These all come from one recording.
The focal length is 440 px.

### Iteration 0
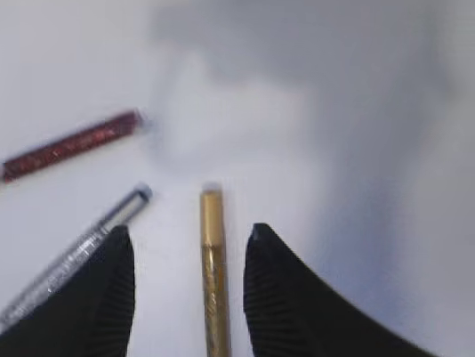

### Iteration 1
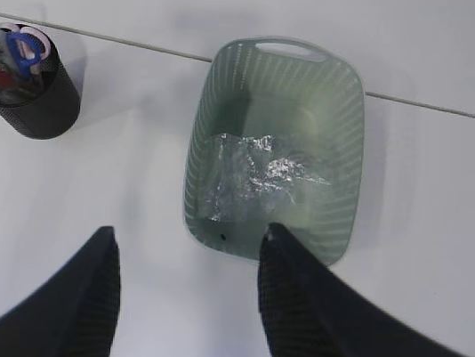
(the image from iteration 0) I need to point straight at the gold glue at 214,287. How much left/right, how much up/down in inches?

Shift 0.7 in to the right and 4.4 in down.

